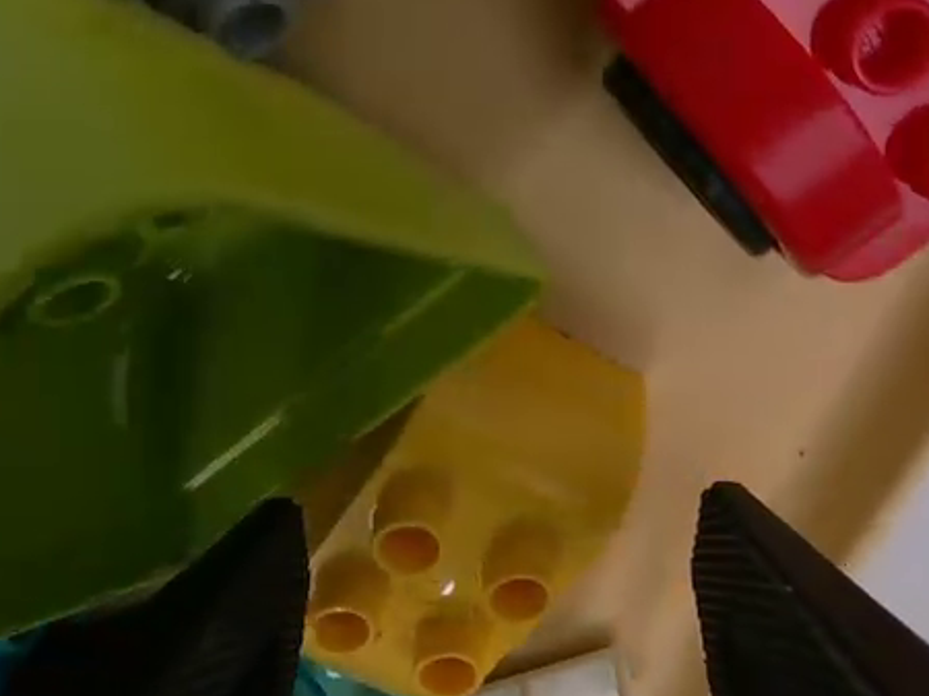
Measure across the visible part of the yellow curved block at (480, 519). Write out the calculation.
Actual size: about 5.5 cm
Endpoints: (361, 682), (600, 355)
Size in the image = sqrt((600 - 361)^2 + (682 - 355)^2) = 405 px
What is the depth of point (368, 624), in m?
0.103
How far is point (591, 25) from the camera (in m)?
0.098
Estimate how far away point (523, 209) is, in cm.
10.8
